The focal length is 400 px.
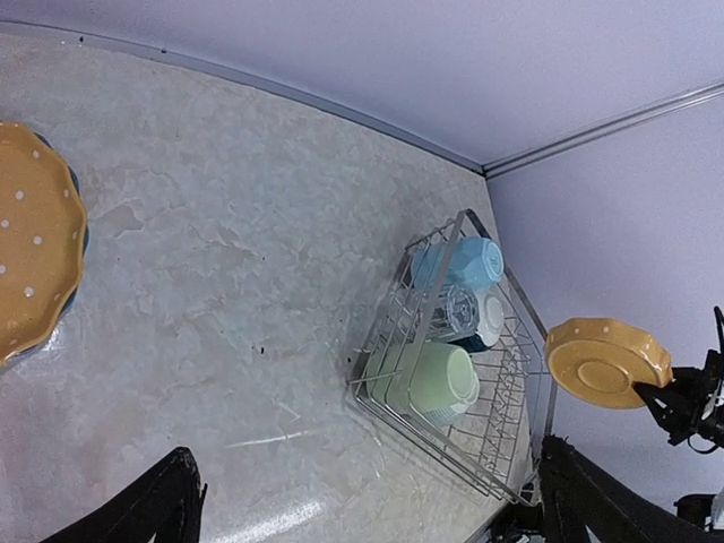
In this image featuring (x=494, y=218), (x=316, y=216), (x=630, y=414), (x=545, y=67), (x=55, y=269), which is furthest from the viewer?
(x=494, y=218)

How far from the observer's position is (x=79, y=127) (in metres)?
0.290

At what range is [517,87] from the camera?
60.3 cm

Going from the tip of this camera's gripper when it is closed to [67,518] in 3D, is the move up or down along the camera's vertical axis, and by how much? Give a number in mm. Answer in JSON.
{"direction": "down", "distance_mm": 144}

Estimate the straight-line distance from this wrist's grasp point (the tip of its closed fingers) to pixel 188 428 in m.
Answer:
0.284

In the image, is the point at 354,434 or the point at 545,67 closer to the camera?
the point at 354,434

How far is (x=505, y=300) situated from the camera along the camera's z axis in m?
0.825

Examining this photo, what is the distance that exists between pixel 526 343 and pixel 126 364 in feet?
2.672

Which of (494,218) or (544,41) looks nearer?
(544,41)

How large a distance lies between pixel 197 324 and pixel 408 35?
427 millimetres

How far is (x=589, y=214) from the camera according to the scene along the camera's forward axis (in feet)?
2.609

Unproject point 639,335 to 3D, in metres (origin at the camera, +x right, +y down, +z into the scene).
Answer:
(0.326, 0.074, 0.391)

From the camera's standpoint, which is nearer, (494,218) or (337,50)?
(337,50)

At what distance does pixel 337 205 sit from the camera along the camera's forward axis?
51.7 cm

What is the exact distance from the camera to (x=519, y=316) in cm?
87.0

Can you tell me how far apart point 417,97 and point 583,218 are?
18.97 inches

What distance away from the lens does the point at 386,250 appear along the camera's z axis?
1.865 ft

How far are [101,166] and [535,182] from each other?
0.888m

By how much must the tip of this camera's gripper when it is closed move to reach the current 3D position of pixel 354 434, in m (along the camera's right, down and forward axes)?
(-0.012, 0.142, 0.355)

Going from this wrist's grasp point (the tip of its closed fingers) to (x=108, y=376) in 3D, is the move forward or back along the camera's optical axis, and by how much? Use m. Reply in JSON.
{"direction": "forward", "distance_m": 0.180}

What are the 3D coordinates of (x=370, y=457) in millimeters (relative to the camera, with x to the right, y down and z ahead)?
(9, 228, 458)

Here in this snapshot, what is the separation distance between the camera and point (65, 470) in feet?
0.740

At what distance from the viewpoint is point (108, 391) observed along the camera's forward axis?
272 mm

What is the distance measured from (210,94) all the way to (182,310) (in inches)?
9.74

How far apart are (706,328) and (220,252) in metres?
0.884

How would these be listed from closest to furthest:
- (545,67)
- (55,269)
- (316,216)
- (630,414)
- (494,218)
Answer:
1. (55,269)
2. (316,216)
3. (545,67)
4. (630,414)
5. (494,218)

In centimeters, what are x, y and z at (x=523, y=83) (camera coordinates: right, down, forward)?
(27.1, -32.1, 59.0)
